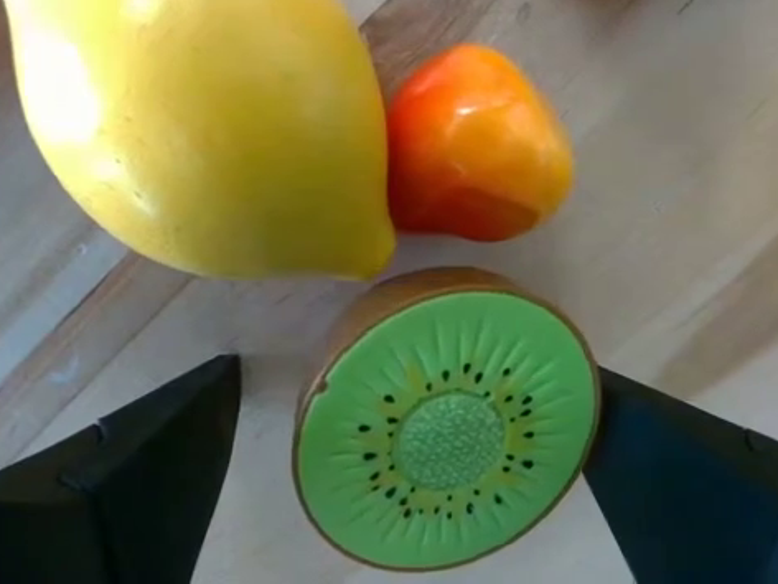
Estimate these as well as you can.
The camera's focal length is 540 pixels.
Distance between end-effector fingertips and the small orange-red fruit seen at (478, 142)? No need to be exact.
5 cm
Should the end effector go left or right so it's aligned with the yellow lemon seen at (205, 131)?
left
